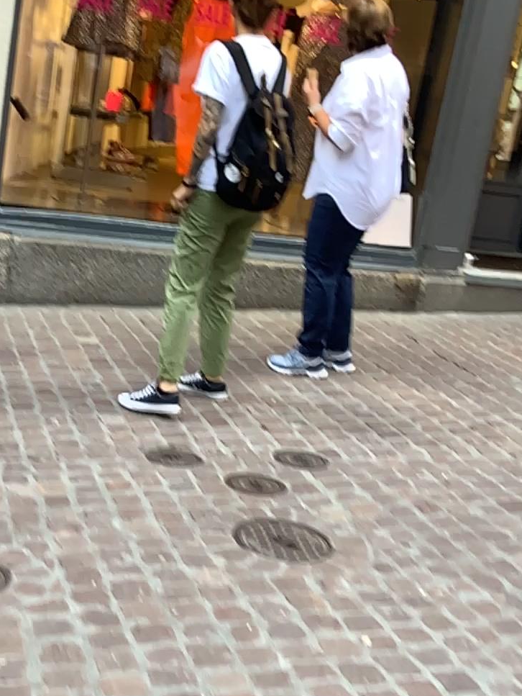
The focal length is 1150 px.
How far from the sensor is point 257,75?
165 inches

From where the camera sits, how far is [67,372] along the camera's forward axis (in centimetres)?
477

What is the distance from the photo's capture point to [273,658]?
8.77 ft

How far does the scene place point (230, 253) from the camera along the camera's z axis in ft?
14.7

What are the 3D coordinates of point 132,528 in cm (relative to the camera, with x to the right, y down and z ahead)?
(-37, 53, 333)

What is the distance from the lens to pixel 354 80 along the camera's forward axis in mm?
4822

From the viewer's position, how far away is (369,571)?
3.24 meters

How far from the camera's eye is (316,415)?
463 cm

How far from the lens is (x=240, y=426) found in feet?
14.4

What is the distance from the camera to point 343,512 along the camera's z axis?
12.0 feet
